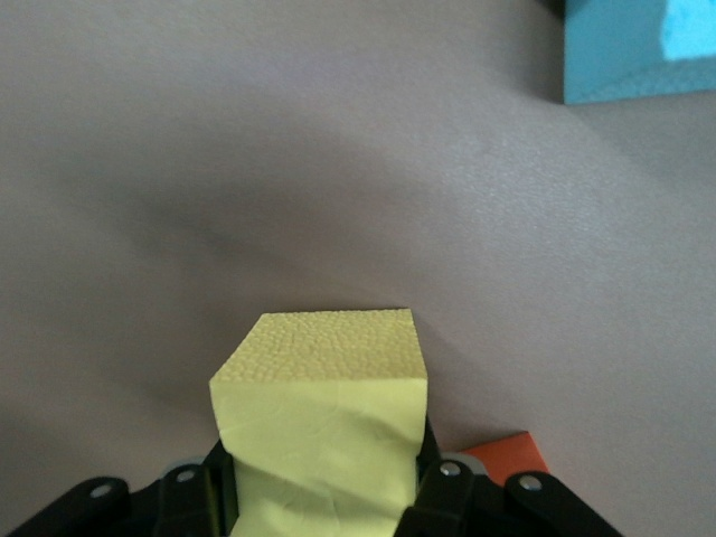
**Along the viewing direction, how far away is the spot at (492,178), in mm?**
I'd estimate 162 mm.

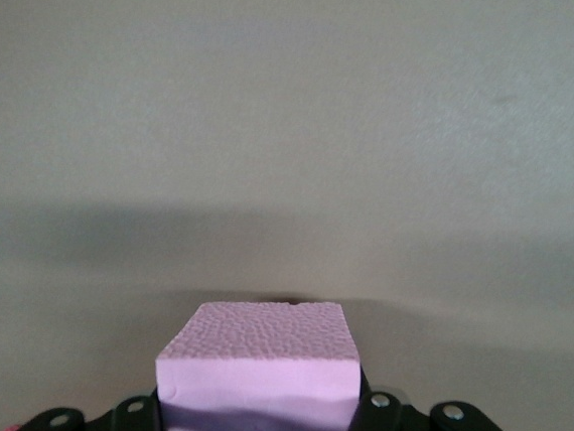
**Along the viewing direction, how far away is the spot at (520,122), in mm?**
I'd estimate 181 mm.

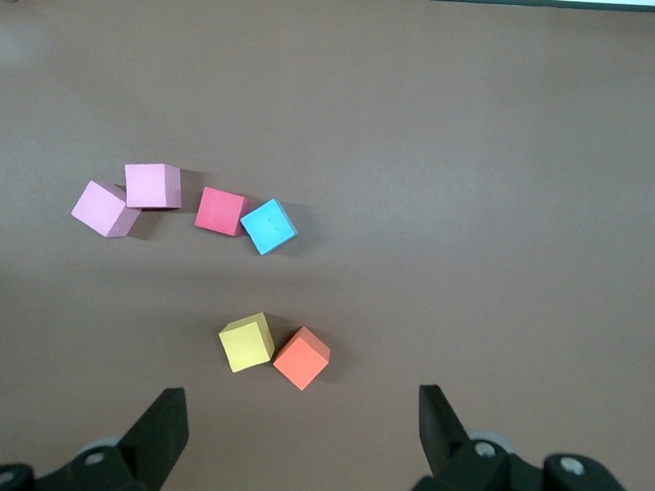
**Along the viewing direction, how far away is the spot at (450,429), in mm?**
I'd estimate 116 mm.

